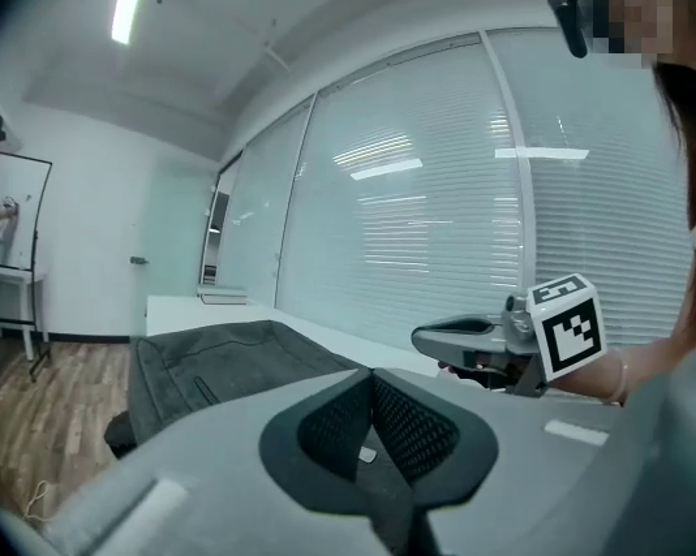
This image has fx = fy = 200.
[INFO] depth order pixel (321, 103) vs pixel (317, 434) - farther: pixel (321, 103)
[INFO] depth reading for pixel (218, 195) (cm): 234
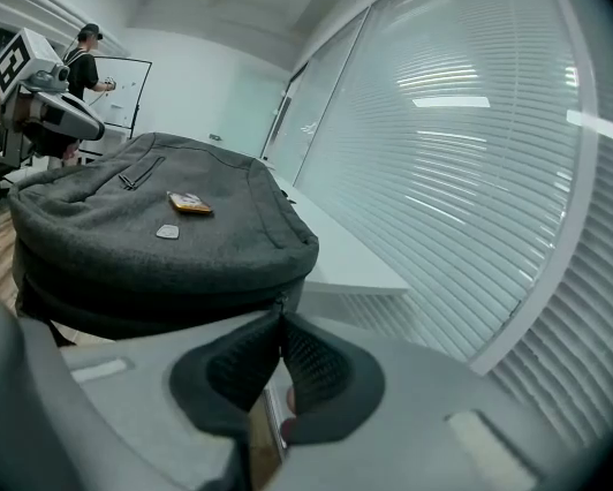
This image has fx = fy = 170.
[INFO] depth order pixel (262, 205) vs pixel (284, 149) - farther: pixel (284, 149)
[INFO] depth reading for pixel (401, 257) (cm): 43
